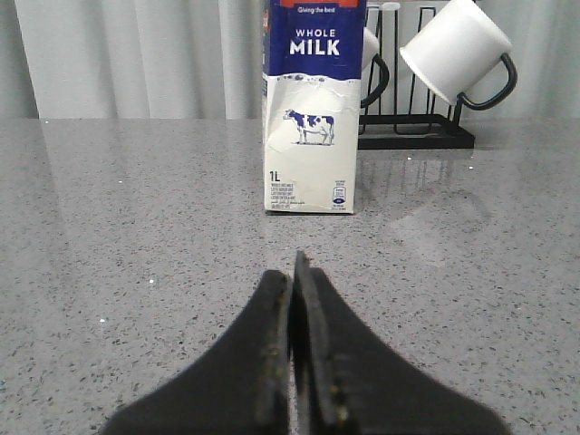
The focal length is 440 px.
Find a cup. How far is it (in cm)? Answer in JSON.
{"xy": [462, 44], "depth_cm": 46.8}
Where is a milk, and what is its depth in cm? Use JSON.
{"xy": [313, 38], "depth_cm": 31.6}
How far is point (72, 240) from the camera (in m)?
0.335
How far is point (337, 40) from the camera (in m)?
0.314
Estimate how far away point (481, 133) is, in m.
0.614
